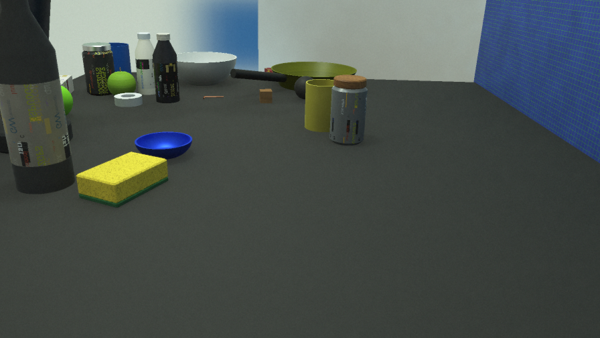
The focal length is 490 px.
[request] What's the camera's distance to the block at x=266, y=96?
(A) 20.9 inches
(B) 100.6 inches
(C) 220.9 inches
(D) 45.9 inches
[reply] D
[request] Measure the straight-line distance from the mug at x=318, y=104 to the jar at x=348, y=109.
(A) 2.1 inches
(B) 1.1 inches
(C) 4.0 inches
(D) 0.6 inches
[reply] C
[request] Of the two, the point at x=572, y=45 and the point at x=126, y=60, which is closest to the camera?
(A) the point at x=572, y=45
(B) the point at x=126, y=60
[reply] A
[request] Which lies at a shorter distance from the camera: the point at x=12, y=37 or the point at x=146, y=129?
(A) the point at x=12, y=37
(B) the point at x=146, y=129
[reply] A
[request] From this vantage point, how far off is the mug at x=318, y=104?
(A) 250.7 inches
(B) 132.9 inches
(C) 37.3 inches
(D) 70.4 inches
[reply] C
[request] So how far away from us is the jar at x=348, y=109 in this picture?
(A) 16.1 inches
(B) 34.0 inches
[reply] B
